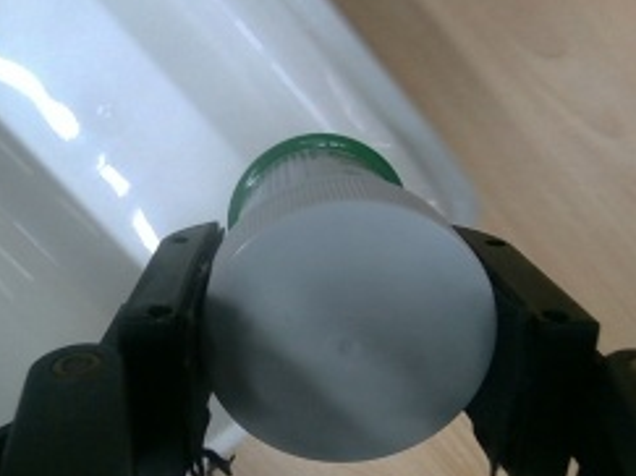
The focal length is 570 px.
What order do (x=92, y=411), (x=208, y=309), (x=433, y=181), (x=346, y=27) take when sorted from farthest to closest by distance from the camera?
(x=433, y=181) > (x=346, y=27) > (x=208, y=309) > (x=92, y=411)

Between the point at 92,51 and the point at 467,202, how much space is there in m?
0.193

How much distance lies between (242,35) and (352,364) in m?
0.211

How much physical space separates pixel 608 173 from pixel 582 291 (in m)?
0.061

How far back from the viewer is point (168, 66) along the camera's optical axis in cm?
26.0

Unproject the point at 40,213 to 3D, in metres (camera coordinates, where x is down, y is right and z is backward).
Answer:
(-0.012, -0.138, -0.273)

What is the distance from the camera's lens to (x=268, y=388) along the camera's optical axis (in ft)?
0.275

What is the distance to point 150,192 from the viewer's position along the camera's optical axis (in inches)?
10.82

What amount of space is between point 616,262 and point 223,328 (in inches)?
10.82

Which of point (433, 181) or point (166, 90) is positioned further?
point (433, 181)

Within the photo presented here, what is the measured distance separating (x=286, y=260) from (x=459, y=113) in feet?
0.714

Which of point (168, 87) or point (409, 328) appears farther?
point (168, 87)

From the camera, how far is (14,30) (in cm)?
25.1

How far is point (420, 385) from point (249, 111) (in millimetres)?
206

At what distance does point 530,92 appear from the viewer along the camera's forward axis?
27.6 cm

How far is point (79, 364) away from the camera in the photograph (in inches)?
2.70

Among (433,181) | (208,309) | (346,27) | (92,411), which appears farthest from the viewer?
(433,181)

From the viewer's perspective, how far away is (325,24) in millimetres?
261

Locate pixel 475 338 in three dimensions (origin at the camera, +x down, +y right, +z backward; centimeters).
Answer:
(1.5, 2.3, -8.5)

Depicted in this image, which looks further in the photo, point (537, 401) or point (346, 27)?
point (346, 27)

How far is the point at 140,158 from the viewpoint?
270mm

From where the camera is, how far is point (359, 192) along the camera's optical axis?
0.267ft

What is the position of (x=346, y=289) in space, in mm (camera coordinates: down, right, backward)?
(7, 4, -81)
